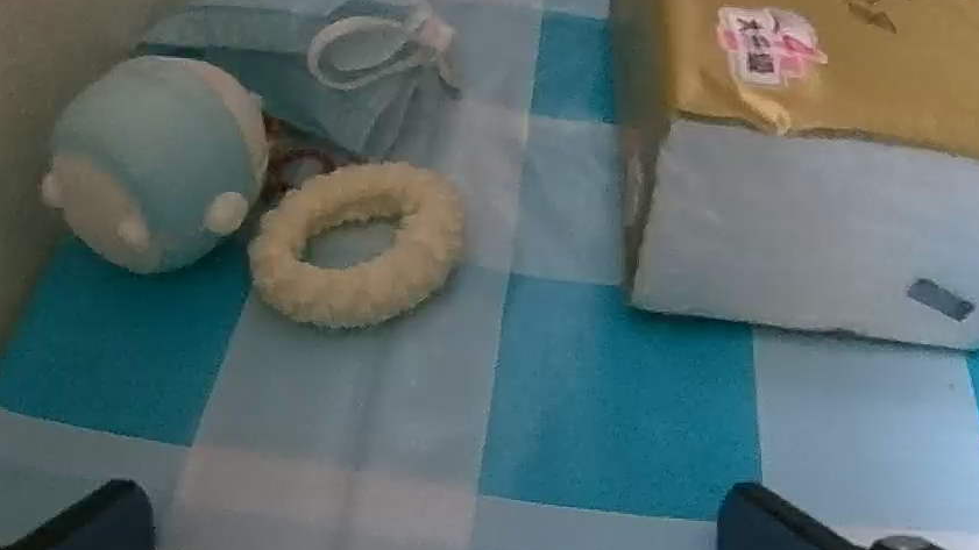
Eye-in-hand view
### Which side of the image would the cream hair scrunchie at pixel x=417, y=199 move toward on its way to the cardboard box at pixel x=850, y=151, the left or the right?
Right

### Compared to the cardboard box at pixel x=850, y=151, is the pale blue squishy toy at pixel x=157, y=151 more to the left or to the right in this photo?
Left

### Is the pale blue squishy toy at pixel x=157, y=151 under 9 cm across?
Yes

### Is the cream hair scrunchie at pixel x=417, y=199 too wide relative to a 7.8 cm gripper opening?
No

